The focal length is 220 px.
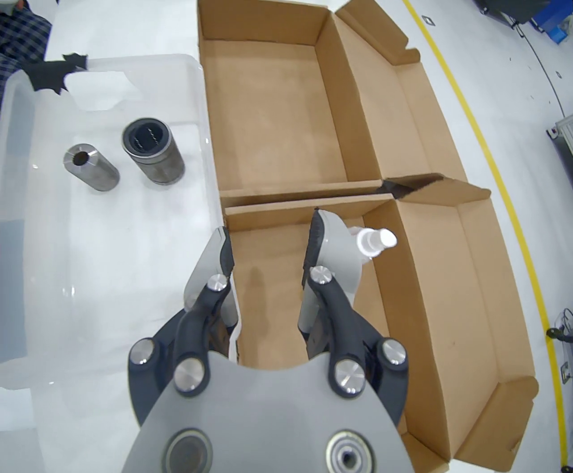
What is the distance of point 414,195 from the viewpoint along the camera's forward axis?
0.264 m

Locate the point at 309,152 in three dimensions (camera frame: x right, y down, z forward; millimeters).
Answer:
(50, -120, 336)

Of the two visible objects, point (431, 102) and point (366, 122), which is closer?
point (366, 122)

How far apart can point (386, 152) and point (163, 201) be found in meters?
0.313

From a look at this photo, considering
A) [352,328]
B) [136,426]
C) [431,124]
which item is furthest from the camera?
[431,124]

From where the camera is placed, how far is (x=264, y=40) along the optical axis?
1.209 ft

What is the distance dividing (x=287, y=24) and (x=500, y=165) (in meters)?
1.912

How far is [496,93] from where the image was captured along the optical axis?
5.363 feet

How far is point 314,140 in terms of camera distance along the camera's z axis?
0.343m

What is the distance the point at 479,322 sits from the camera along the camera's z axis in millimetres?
323

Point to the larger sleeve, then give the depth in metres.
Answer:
(152, 150), 0.223 metres

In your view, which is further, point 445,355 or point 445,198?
point 445,198

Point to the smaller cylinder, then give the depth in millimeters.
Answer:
(88,166), 228 millimeters

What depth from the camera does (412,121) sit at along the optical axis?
416 mm

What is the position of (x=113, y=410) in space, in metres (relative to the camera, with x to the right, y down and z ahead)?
(-0.186, 0.207, 0.226)

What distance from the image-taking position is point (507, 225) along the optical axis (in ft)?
4.165

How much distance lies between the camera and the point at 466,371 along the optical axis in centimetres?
26.5

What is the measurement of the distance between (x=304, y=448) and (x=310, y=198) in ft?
0.772

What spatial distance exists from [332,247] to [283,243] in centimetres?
19.8
